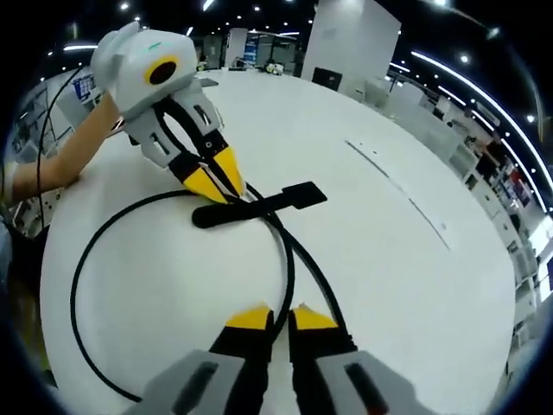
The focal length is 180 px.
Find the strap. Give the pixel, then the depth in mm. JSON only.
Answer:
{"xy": [269, 203], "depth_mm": 187}

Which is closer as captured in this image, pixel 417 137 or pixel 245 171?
pixel 245 171

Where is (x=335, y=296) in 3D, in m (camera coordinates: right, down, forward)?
(0.047, 0.063, 0.136)

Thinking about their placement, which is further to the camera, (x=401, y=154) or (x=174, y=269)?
(x=401, y=154)

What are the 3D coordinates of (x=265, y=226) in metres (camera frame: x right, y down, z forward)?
(-0.012, 0.006, 0.169)

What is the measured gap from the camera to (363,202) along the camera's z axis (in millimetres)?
216

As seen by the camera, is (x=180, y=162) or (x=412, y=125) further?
(x=412, y=125)

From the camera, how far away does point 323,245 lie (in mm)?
166

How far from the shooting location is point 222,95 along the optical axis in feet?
1.496

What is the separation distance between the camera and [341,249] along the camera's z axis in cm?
16.6

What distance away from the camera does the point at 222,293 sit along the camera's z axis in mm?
124

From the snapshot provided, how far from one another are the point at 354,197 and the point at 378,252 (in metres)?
0.081

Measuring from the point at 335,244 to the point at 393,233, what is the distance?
89 mm

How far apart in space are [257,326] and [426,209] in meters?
0.324

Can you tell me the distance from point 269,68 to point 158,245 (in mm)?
1450

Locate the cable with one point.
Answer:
(82, 259)

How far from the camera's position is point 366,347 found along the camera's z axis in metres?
0.108

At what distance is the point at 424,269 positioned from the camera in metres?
0.163

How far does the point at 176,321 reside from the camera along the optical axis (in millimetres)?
102
